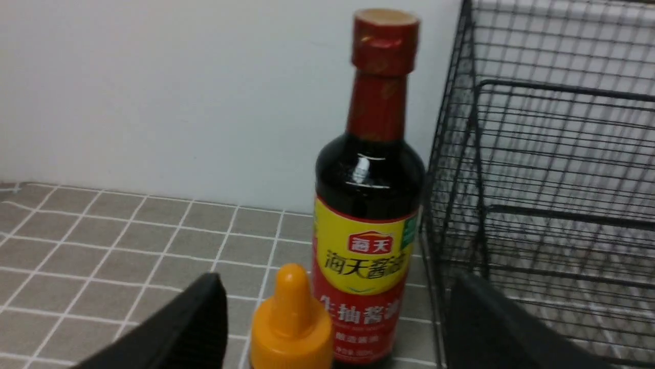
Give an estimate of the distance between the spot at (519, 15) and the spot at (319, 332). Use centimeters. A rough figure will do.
Straight line: 31 cm.

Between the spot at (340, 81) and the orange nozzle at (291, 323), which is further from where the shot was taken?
The spot at (340, 81) lies farther out.

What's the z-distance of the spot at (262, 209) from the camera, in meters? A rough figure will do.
0.51 m.

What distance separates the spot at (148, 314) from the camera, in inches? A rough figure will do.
The spot at (148, 314) sits about 15 in away.

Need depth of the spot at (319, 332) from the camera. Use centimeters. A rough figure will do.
The spot at (319, 332) sits about 18 cm away.

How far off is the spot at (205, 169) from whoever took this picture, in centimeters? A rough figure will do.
Close to 49 cm.

